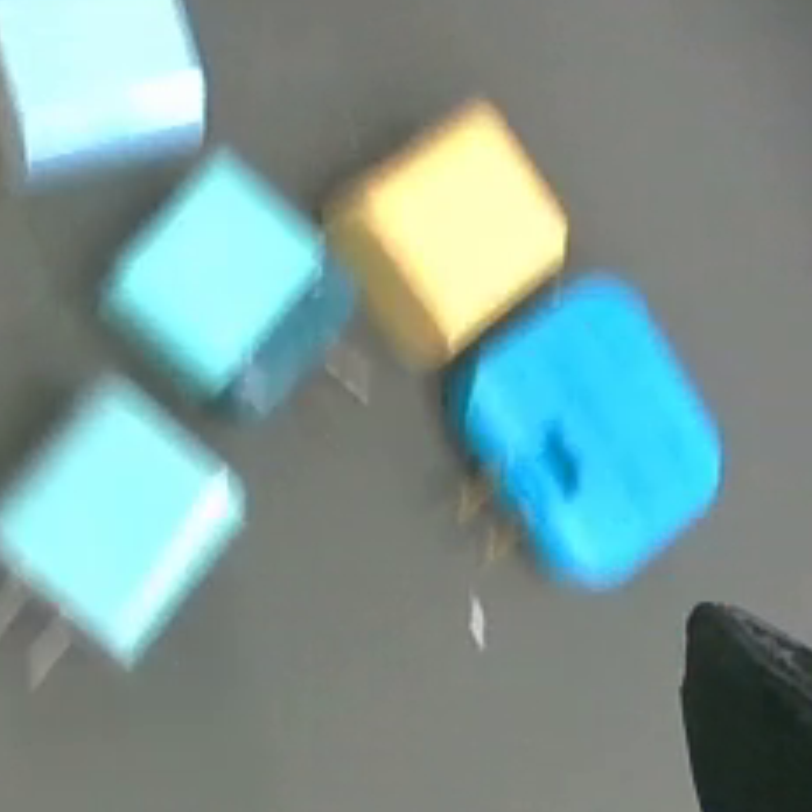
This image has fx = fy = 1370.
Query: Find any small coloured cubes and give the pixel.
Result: (229, 281)
